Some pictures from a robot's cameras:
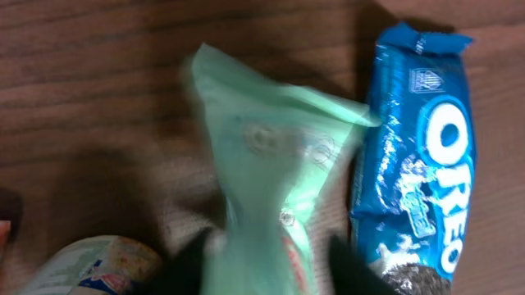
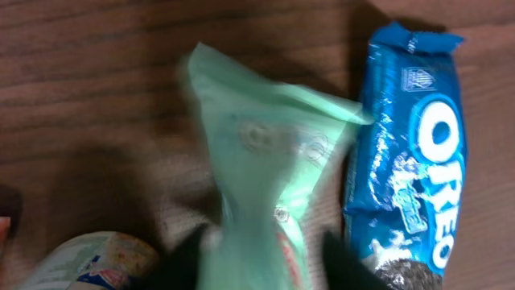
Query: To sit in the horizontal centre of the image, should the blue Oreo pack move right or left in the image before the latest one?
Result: left
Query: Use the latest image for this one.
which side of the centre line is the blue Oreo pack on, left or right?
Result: right
